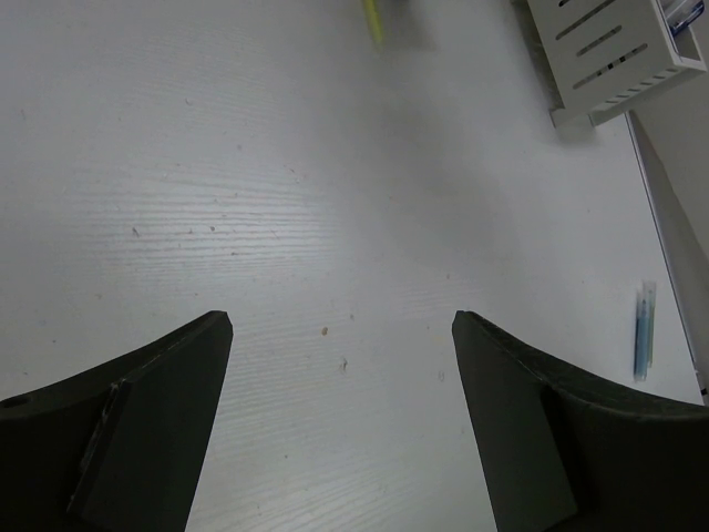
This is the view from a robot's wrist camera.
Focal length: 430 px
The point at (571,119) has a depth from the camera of 513mm.
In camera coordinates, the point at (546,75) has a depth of 537mm.
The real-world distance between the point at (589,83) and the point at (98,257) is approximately 521mm.
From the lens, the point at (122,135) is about 248mm away.
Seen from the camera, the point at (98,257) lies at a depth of 228mm.
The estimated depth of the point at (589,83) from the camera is 488mm.
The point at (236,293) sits 266mm from the camera.
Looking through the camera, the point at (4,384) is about 197mm away.
